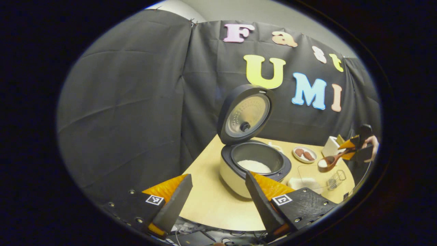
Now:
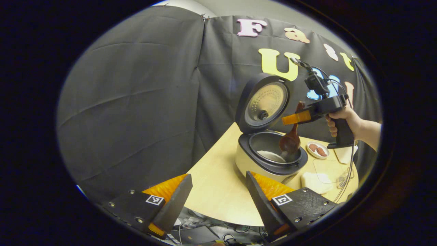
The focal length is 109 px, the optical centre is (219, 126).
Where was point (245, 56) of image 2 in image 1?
[230, 63]
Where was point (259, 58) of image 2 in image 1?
[244, 65]
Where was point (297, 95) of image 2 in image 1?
[282, 102]
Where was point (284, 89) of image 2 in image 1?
[266, 99]
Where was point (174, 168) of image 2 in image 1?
[162, 178]
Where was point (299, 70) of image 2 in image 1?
[284, 76]
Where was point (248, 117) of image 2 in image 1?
[230, 129]
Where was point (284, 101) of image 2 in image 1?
[266, 112]
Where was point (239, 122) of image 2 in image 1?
[220, 134]
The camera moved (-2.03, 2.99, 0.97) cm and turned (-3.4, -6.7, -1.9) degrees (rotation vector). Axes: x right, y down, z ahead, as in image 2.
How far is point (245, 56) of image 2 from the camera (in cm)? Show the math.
Match in image 1: (230, 63)
Lens distortion: too large to triangulate
Depth by eye ≈ 73.1 cm
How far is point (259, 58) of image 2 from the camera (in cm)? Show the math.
Match in image 1: (244, 65)
Lens distortion: too large to triangulate
Depth by eye ≈ 70.1 cm
